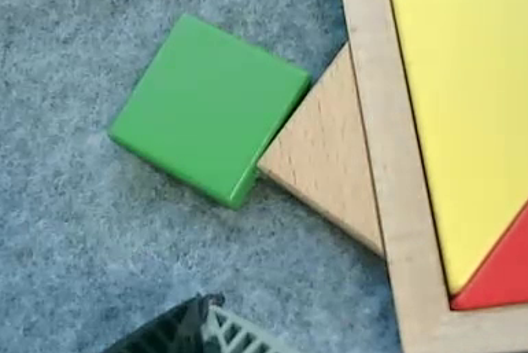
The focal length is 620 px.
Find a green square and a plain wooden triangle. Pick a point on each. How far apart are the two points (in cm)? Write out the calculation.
Green square: pixel (209, 110), depth ≈ 14.5 cm
Plain wooden triangle: pixel (328, 154), depth ≈ 13.8 cm
Offset across the image ≈ 2.9 cm
Depth offset = 14.5 − 13.8 = 0.7 cm
Straight-line distance = √(offset across the image² + depth offset²) = √(2.9² + 0.7²) = 3.0 cm
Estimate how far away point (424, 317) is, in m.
0.126
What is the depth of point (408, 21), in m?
0.136
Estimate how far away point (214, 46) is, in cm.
14.7
